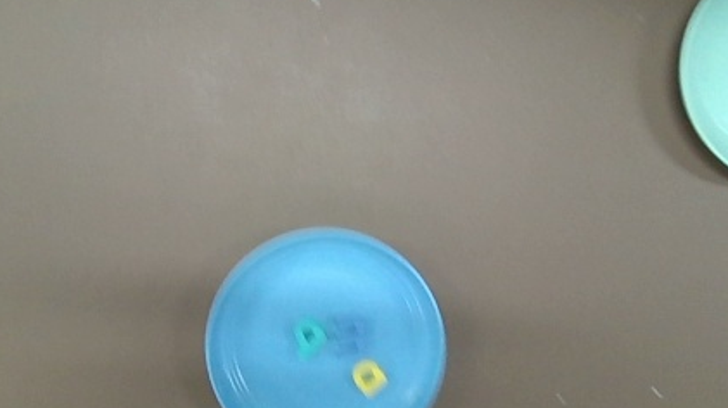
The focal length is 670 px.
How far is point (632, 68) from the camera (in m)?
0.574
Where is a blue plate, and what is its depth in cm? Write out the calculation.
Pixel: (324, 325)
Opposite edges: (206, 348), (445, 348)
Span in the image = 445 − 206 = 239 px
True span ≈ 19.7 cm
Depth = focal length × true span ÷ span in the image = 670 × 19.7 ÷ 239 = 55.2 cm
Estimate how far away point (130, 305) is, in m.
0.573
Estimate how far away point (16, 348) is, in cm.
57.2
